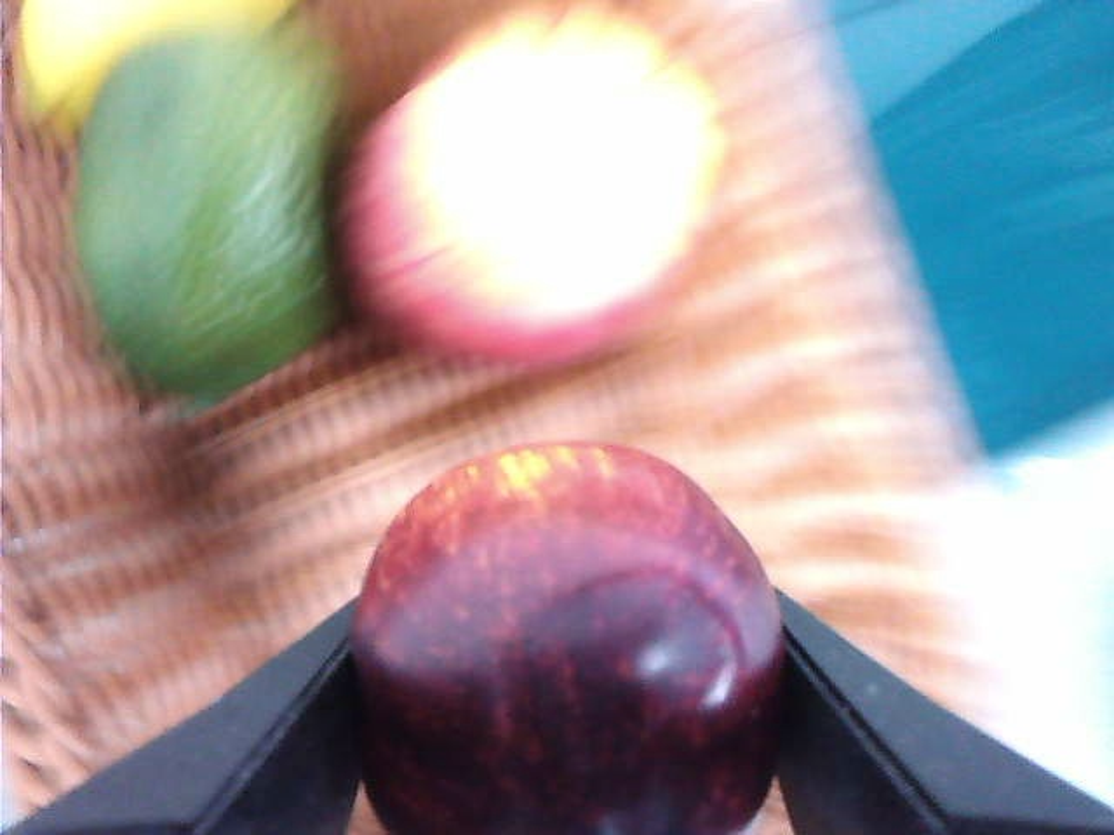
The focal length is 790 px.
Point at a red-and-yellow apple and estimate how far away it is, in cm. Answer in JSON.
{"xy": [540, 185], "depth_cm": 16.6}
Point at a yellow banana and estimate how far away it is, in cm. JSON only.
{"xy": [103, 44], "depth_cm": 18.1}
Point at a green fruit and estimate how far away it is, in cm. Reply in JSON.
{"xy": [202, 202], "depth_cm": 16.8}
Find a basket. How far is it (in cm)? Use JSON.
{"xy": [577, 428], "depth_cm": 23.2}
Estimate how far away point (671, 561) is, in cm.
8.6
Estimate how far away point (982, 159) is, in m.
0.266
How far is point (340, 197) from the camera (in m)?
0.191
